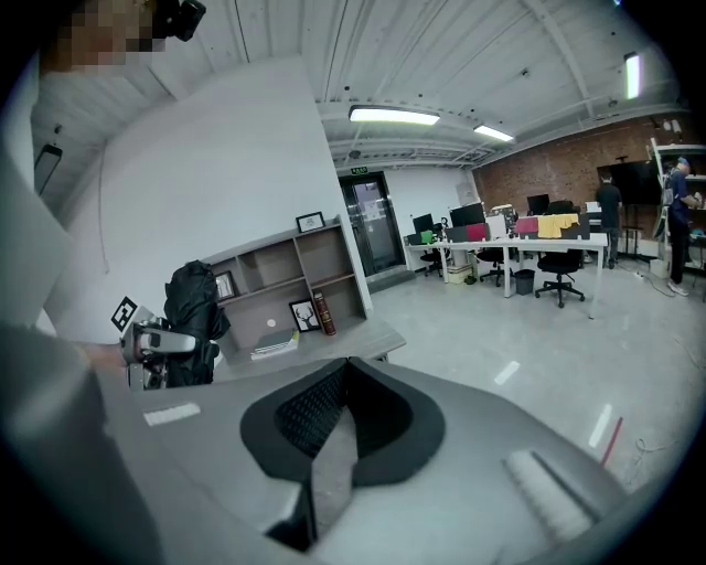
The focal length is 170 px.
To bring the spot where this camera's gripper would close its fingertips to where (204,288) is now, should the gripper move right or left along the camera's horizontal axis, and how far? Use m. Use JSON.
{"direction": "left", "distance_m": 0.236}

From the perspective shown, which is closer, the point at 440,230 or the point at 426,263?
the point at 440,230

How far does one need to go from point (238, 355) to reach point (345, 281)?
811 millimetres

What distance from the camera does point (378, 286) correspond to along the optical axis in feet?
12.22

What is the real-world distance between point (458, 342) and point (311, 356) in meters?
1.48

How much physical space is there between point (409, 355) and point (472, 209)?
7.278 feet

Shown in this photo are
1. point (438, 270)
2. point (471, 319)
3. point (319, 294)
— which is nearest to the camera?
point (319, 294)

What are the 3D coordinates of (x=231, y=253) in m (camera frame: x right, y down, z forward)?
(-0.675, -0.140, 0.837)

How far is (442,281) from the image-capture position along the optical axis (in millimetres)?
3057

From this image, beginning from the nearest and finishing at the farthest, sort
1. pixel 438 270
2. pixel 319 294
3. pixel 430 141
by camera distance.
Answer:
pixel 319 294, pixel 430 141, pixel 438 270

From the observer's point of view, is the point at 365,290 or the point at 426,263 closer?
the point at 365,290

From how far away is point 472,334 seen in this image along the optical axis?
1.44m

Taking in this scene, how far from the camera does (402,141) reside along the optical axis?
2.40m

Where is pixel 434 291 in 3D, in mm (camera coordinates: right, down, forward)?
(1528, 255, 2759)

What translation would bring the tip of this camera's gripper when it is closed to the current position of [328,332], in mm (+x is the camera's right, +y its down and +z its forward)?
(-103, 249, 772)

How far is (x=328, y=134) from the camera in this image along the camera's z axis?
6.808 feet

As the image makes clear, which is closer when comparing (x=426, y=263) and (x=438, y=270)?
(x=438, y=270)

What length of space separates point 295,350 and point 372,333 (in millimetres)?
412

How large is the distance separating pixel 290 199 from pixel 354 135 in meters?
2.19

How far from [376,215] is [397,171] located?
132.2cm

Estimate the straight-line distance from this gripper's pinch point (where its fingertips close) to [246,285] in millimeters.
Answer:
849

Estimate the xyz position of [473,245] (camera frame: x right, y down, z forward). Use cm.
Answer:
(183.6, -47.0, 207.2)

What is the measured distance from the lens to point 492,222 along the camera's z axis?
1767 millimetres

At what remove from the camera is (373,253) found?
392.9 centimetres

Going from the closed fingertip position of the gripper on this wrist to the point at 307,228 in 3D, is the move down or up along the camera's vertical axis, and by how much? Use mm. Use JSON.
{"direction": "up", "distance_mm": 331}

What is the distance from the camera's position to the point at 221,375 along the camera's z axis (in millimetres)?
670

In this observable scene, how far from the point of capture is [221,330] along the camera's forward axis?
0.804 feet
